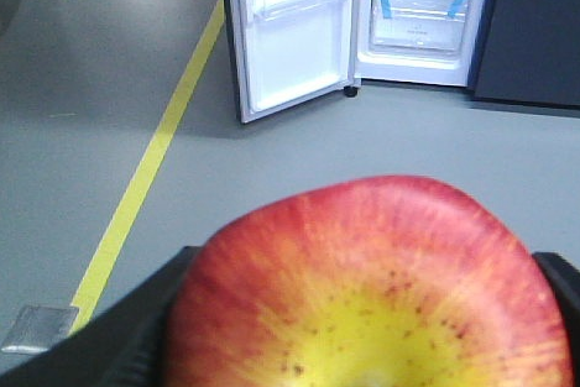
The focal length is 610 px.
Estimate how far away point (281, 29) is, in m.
1.585
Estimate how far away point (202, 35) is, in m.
2.125
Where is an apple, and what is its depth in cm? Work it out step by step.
Pixel: (365, 318)
Opposite edges: (168, 316), (560, 316)
Size in the image = 560 − 168 = 392 px
Physical size ≈ 5.8 cm
Distance = focal length × physical size ÷ size in the image = 610 × 5.8 ÷ 392 = 9.0 cm
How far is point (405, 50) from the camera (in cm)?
193.0
